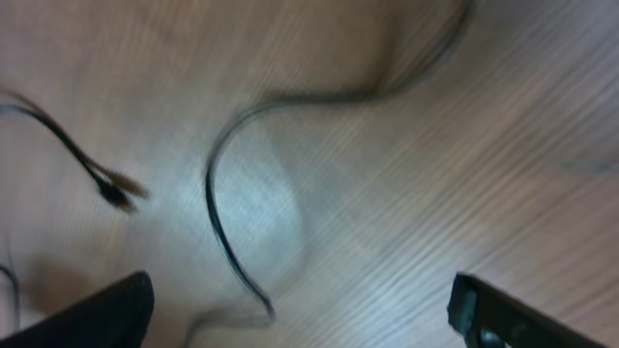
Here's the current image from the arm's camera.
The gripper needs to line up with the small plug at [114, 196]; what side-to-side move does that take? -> Left by 4.5 in.
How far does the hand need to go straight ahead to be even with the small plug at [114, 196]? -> 3.5 in.
